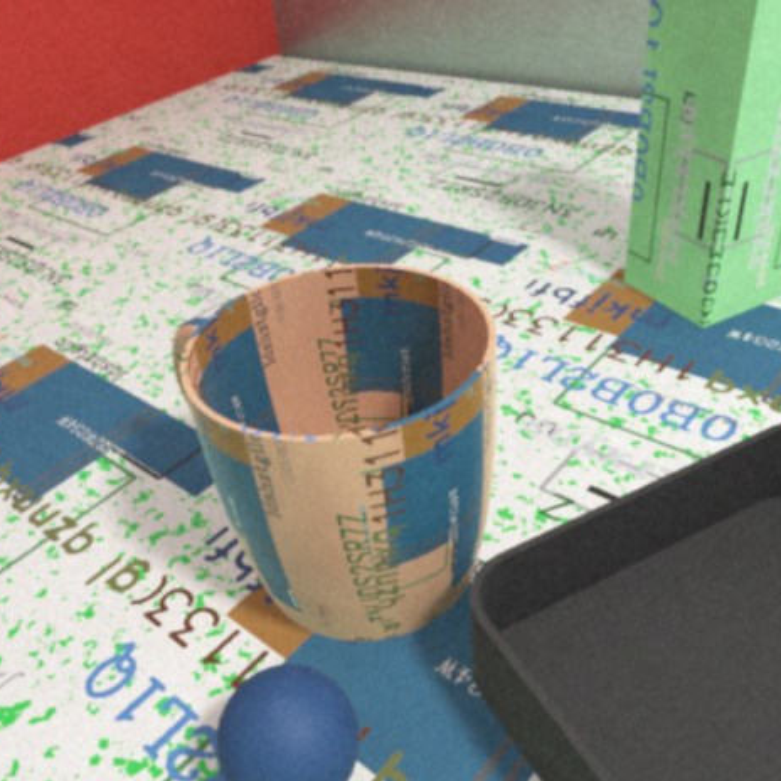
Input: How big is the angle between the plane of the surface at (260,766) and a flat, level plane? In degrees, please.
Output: 51
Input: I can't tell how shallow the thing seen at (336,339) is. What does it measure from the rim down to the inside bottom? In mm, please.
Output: 92
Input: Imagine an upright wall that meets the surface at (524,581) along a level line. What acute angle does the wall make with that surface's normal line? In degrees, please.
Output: 90
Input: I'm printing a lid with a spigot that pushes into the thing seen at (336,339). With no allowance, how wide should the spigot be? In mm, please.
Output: 92
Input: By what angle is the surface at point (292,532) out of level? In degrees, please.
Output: 88
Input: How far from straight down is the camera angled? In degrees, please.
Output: 54
